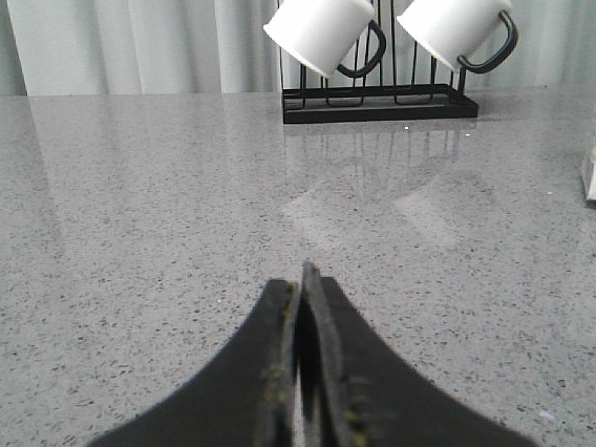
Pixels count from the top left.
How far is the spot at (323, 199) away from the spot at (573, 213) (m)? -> 0.173 meters
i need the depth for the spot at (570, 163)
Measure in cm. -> 44.3 centimeters
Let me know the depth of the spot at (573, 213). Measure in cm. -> 35.4 centimeters
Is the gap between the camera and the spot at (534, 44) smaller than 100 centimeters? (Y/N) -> Y
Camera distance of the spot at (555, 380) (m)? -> 0.217 meters
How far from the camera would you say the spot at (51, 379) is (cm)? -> 22.7 centimeters
